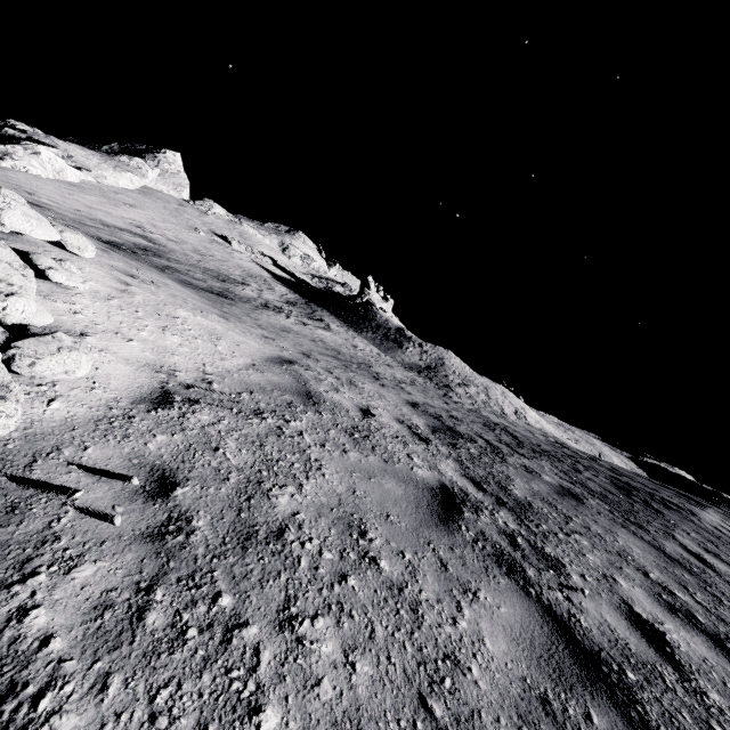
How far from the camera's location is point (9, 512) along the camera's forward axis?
69.6 inches

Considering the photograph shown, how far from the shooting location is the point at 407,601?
7.54 ft

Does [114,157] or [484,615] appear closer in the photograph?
[484,615]

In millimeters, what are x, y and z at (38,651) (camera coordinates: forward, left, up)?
(1312, 1175, -1032)

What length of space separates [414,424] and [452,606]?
4728mm

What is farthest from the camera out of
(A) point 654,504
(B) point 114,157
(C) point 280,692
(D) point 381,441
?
(B) point 114,157

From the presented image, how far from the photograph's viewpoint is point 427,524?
3.31 metres

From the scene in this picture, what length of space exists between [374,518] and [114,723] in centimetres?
205

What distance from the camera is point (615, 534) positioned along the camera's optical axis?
5359 millimetres

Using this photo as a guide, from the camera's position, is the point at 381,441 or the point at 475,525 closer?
the point at 475,525

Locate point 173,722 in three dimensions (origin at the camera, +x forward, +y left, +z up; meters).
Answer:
(1.28, 0.67, -1.26)

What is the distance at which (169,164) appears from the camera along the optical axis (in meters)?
45.8

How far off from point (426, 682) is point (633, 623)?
2499 mm

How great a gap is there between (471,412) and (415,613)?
537 inches

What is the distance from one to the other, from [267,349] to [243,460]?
4.12 meters

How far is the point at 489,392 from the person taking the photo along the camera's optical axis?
2723cm

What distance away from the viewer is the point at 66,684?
1259 mm

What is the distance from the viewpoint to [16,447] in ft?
7.13

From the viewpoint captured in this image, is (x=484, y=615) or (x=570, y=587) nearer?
(x=484, y=615)

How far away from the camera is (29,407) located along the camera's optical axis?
97.7 inches

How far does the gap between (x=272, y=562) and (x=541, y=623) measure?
6.61 feet

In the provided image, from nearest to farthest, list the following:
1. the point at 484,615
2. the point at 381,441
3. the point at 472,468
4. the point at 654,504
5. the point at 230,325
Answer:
1. the point at 484,615
2. the point at 381,441
3. the point at 472,468
4. the point at 230,325
5. the point at 654,504

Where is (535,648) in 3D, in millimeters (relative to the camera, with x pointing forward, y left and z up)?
(2371, -1108, -1841)
